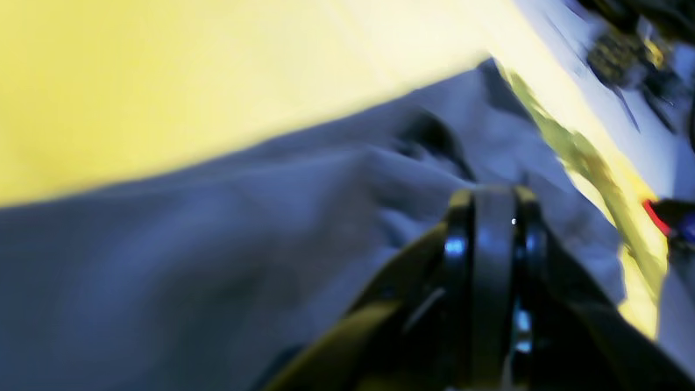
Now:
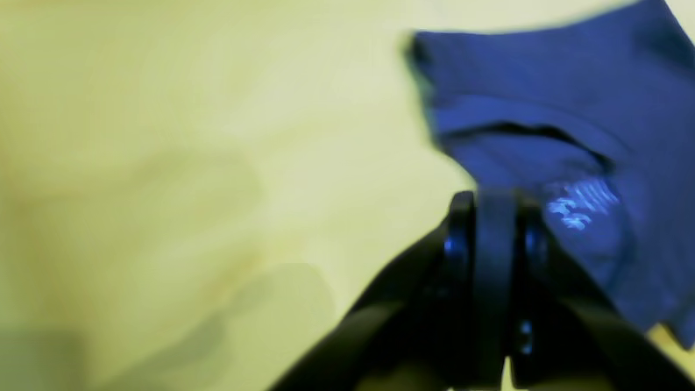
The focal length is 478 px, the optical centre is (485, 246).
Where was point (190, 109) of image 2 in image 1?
out of view
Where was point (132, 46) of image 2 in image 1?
out of view
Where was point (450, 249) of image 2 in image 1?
on the gripper
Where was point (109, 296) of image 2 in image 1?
out of view
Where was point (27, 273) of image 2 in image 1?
out of view
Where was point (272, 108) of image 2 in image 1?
out of view
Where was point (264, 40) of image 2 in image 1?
out of view
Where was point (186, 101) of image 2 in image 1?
out of view
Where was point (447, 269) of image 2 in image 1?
on the gripper
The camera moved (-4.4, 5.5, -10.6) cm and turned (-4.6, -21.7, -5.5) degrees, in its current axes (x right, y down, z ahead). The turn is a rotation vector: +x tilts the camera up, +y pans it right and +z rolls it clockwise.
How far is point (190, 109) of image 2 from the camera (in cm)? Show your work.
Match in image 1: out of view, so can't triangulate
Depth by eye: about 19.9 cm
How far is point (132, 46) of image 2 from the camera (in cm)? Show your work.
Match in image 1: out of view, so can't triangulate
Depth by eye: about 19.7 cm
